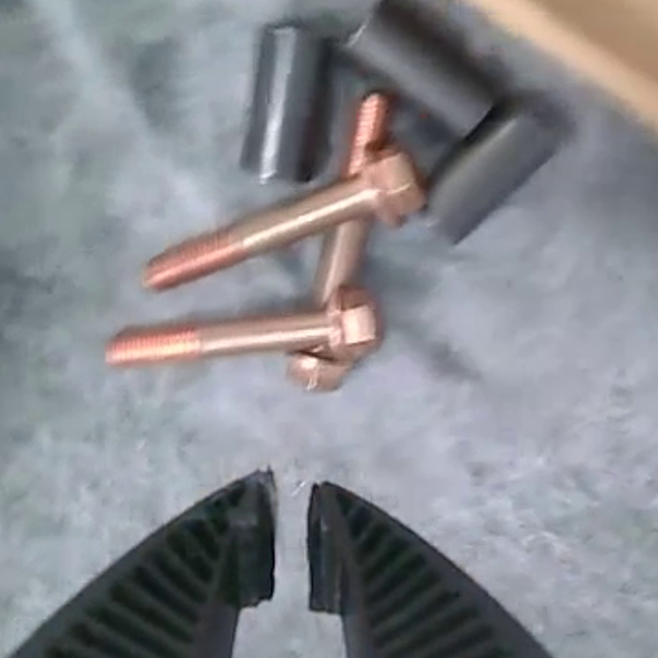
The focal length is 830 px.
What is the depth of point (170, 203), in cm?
20.8
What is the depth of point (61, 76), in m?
0.199
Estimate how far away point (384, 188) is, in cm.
19.2
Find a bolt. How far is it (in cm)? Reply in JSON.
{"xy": [387, 192], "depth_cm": 19.2}
